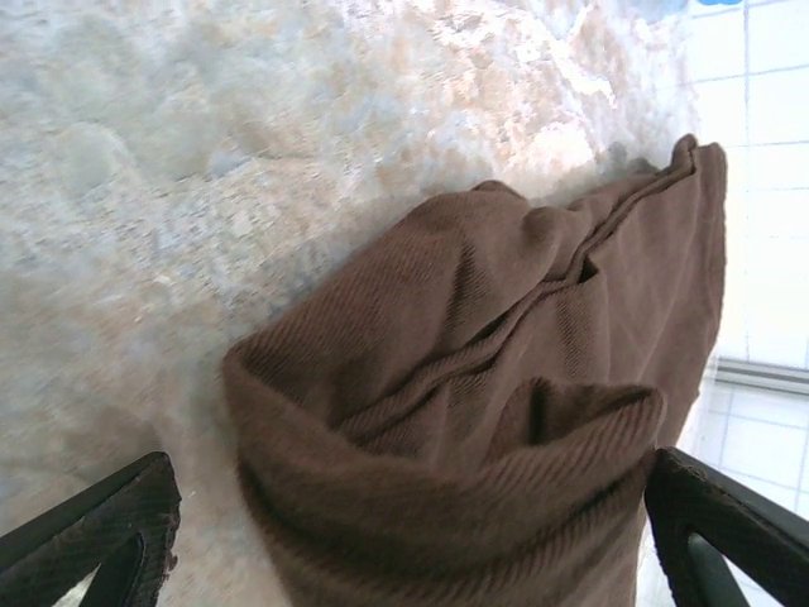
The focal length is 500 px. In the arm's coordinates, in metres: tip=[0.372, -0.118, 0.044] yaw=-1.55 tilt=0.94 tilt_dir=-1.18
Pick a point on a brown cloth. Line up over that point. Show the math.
Brown cloth: pixel (453, 417)
Going straight down, the gripper lands at: (411, 478)
Gap right in the image: about 0.043 m
Gap up in the image: about -0.006 m (as if seen from straight overhead; perspective puts the point's pixel above the landing spot)
Image right, in the arm's axes = (cos(yaw), sin(yaw)) = (cos(-1.55), sin(-1.55)) = (0.021, -1.000)
Image up, in the arm's axes = (-sin(yaw), cos(yaw)) = (1.000, 0.021)
Move = gap right * image right + gap up * image up = 0.043 * (0.021, -1.000) + (-0.006) * (1.000, 0.021) = (-0.005, -0.043) m
New position = tip + move = (0.372, -0.118) + (-0.005, -0.043) = (0.367, -0.161) m
Length of the move = sqrt((-0.005)^2 + (-0.043)^2) = 0.043 m
Lined up before the move (within 0.02 m)? 0.043 >= 0.02, so no
